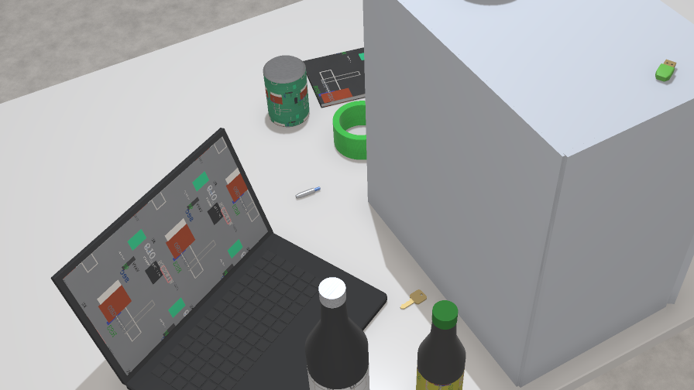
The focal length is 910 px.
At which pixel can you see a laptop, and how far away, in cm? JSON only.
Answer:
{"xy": [204, 285], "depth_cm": 134.1}

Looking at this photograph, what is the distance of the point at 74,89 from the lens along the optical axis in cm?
170.9

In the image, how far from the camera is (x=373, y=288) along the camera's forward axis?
4.448ft

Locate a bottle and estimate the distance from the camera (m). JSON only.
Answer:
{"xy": [336, 344], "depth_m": 1.042}

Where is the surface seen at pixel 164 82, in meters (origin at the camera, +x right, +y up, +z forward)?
(-0.345, 0.213, 1.714)

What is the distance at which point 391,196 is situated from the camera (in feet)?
4.547

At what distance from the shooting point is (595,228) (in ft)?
3.448

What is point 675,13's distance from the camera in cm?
107.3

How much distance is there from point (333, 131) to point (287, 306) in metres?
0.360

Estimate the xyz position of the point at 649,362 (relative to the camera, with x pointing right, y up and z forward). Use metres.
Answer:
(0.732, -0.406, 2.196)

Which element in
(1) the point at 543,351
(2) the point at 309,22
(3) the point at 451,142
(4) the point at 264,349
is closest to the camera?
(3) the point at 451,142

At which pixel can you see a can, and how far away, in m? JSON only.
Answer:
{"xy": [286, 90], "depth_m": 1.551}

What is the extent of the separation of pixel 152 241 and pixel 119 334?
134 mm

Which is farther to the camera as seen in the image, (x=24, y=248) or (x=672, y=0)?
(x=672, y=0)

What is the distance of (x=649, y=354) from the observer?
7.252ft

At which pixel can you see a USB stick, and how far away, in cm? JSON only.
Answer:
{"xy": [665, 70], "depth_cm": 99.0}

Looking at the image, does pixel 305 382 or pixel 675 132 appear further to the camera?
pixel 305 382

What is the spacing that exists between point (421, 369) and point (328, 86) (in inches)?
27.68

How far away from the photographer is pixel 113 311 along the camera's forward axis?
122.3 cm

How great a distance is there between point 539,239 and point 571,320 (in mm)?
210

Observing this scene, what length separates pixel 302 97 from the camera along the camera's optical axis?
5.181ft
